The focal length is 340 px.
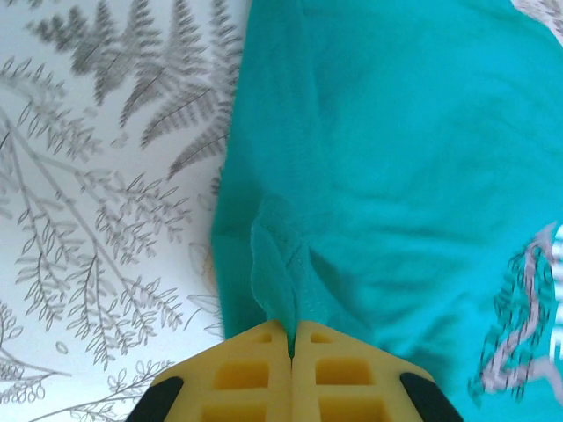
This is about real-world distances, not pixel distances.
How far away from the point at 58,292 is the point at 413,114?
0.688ft

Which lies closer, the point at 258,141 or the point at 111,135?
the point at 111,135

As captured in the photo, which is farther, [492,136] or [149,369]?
[492,136]

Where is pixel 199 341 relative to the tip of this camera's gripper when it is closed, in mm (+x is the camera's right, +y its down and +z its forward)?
(-42, 27, 67)

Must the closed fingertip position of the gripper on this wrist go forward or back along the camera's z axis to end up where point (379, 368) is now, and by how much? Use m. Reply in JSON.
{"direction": "back", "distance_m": 0.028}

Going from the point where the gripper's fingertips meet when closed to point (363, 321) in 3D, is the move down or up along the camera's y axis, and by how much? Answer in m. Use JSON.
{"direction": "down", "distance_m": 0.029}

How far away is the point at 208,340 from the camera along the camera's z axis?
16.2 cm

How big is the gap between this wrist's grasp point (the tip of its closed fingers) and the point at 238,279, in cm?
7.3

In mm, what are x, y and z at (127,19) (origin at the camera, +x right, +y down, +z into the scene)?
(-73, -89, 157)

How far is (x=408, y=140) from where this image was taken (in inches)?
8.28

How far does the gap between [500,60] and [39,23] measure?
27.9 centimetres

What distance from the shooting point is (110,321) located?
0.479 feet

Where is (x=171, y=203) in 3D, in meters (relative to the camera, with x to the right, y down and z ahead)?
(-0.053, -0.004, 0.160)

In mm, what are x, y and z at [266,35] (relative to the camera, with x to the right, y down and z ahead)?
(-9, -93, 180)

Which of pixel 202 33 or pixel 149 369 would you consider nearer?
pixel 149 369

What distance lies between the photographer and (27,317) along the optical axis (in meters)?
0.134

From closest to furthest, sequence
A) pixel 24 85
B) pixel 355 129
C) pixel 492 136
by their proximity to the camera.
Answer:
pixel 24 85 → pixel 355 129 → pixel 492 136

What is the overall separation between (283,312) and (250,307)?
0.075 m

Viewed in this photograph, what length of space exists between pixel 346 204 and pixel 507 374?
181 millimetres

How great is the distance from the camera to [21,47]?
140 mm

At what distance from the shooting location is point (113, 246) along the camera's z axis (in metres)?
0.148

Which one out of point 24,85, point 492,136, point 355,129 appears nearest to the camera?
point 24,85

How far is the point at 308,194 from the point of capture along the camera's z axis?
0.184m

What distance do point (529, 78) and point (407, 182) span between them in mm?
144

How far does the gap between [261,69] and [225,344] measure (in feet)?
0.475

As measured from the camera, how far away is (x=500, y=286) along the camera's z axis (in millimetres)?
241

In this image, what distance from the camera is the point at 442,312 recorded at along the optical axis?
0.217 metres
